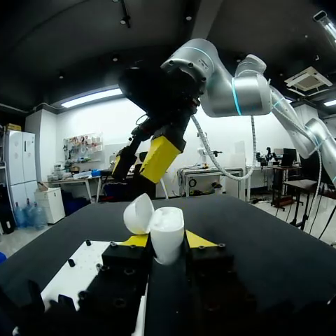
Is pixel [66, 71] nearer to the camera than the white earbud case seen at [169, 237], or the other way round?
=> The white earbud case seen at [169, 237].
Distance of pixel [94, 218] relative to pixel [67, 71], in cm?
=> 358 cm.
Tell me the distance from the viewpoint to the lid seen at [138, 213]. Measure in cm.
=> 11 cm.
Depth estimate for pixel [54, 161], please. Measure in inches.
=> 116 in.
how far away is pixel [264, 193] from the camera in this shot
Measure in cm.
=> 300 cm.
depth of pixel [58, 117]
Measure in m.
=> 3.02 m.
